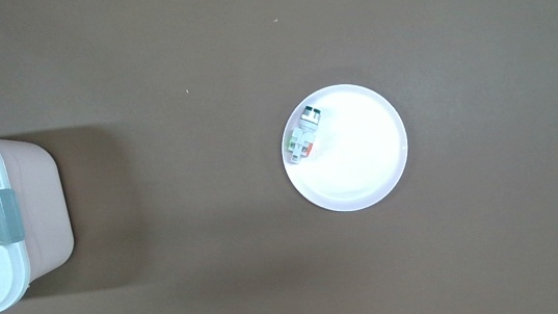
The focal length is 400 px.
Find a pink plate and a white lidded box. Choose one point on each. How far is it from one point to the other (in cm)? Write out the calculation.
Pink plate: pixel (360, 165), depth ≈ 60.6 cm
White lidded box: pixel (26, 218), depth ≈ 50.6 cm
Gap in the image plane ≈ 43.7 cm
Depth gap = 60.6 - 50.6 = 10.0 cm
Total distance = √(gap in the image plane² + depth gap²) = √(43.7² + 10.0²) = 44.8 cm
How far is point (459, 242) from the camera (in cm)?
62.4
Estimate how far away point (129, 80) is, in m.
0.60
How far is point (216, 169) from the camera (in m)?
0.61
